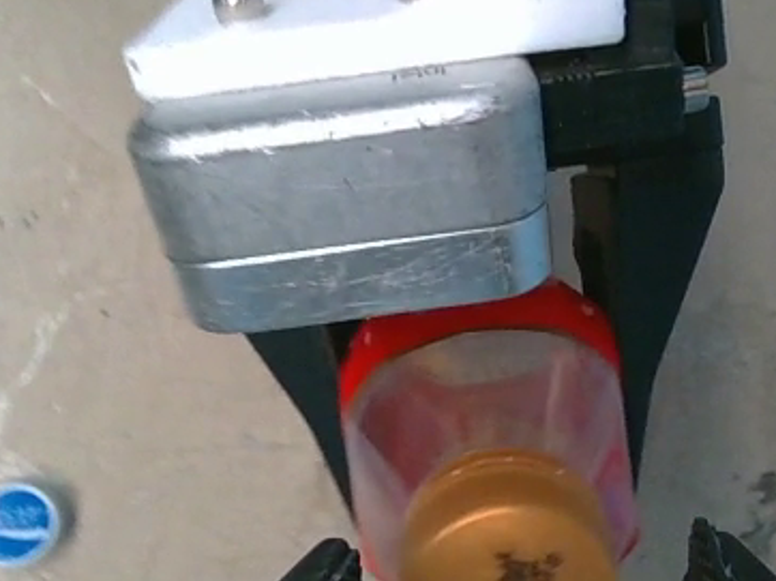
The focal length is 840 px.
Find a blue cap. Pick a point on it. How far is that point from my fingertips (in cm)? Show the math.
Where the fingertips would meet: pixel (525, 579), depth ≈ 9.6 cm
Blue cap: pixel (13, 528), depth ≈ 29.3 cm
Forward = object depth - fingertip depth = 29.3 - 9.6 = 19.7 cm
Right of the fingertips ≈ -17.7 cm
Down from the fingertips ≈ 5.0 cm
Total distance = √(forward² + right² + down²) = √(19.7² + (-17.7)² + 5.0²) = 27.0 cm
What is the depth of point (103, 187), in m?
0.329
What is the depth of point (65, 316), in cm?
31.9
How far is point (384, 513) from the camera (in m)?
0.143
